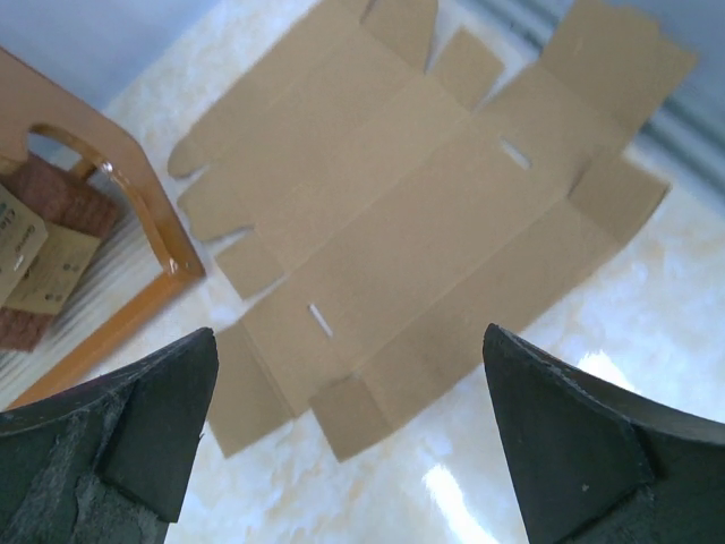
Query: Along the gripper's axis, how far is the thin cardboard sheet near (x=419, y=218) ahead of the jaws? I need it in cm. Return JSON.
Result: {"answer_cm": 15.0}
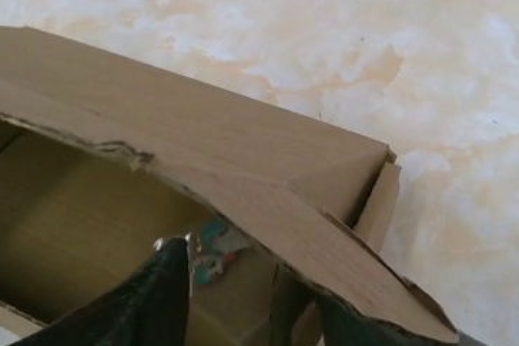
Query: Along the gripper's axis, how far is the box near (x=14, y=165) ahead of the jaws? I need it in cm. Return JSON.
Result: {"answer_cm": 8.2}
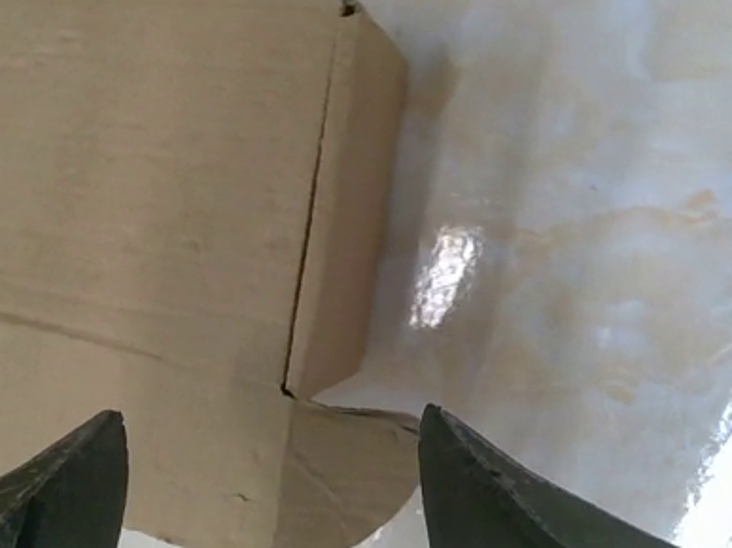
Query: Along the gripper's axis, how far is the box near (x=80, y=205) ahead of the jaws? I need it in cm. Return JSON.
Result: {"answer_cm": 7.1}
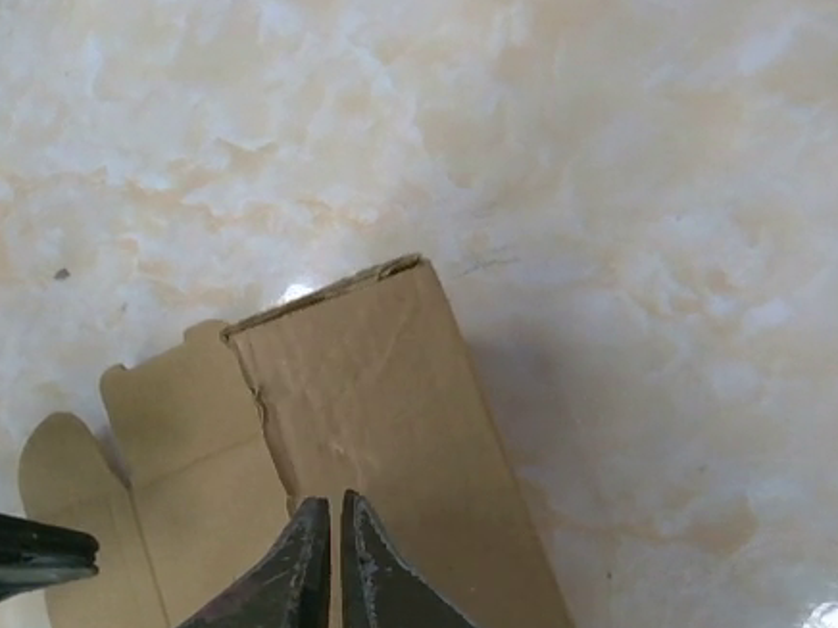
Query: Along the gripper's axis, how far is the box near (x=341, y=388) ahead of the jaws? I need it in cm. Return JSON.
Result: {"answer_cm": 3.0}
